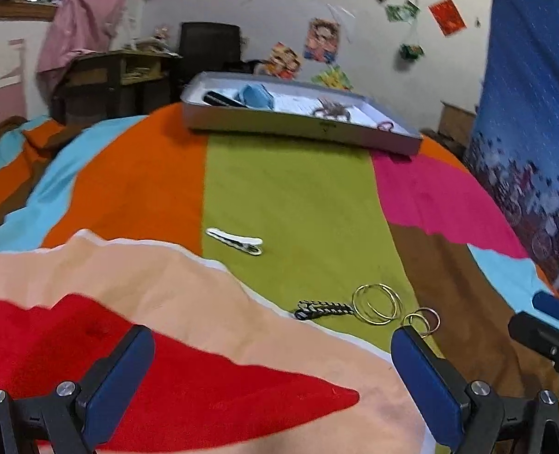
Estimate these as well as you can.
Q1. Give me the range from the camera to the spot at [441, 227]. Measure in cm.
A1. 34.4 centimetres

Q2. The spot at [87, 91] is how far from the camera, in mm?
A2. 901 millimetres

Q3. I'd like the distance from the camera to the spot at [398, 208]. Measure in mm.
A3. 339 millimetres

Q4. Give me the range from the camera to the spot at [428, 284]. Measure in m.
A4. 0.266 metres

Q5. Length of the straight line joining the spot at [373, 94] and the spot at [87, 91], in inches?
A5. 81.8 inches

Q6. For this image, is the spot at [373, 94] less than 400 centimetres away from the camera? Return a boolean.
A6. True

